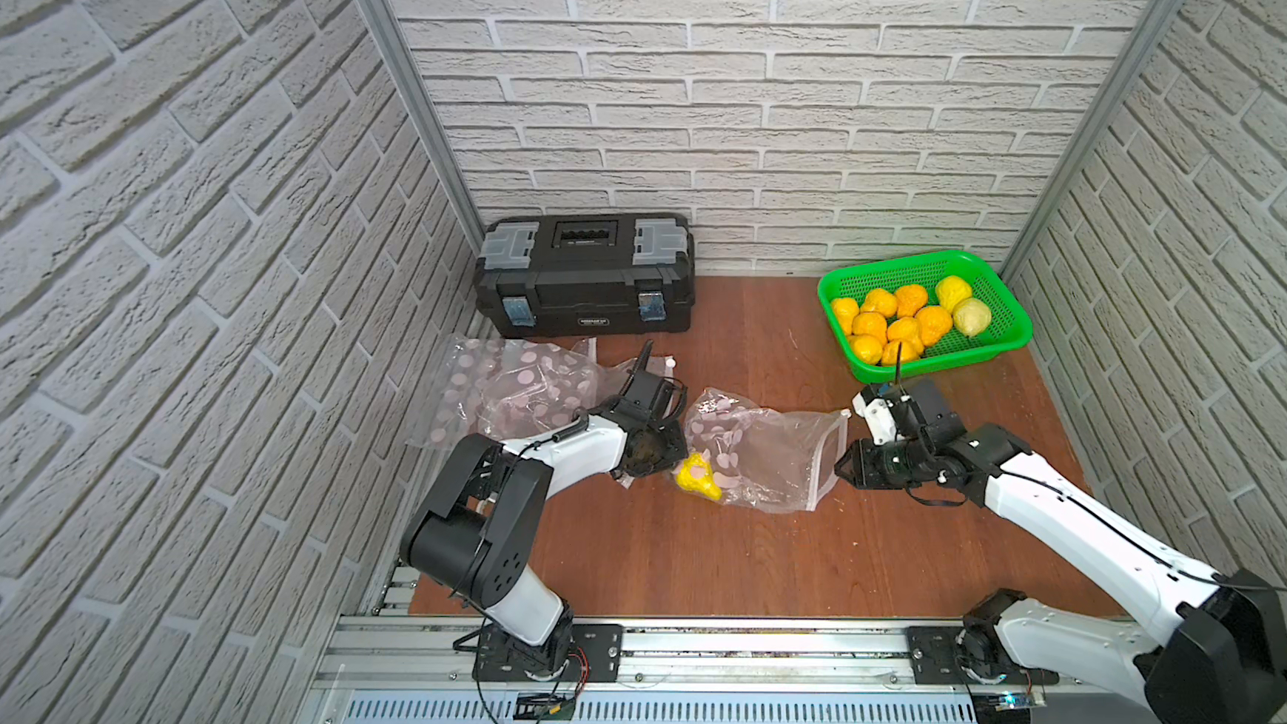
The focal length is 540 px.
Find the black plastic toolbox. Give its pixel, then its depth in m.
(590, 273), 0.992 m
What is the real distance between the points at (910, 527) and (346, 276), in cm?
94.5
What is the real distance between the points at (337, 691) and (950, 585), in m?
0.884
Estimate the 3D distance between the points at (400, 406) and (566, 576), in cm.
40.8
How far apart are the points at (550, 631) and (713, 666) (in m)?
0.246
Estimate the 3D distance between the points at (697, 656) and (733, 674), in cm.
5.7
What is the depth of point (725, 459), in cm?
88.9
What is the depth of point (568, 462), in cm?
55.4
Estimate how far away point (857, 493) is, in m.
0.909
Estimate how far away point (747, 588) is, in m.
0.823
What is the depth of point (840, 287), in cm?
112.4
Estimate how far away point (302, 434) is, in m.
0.698
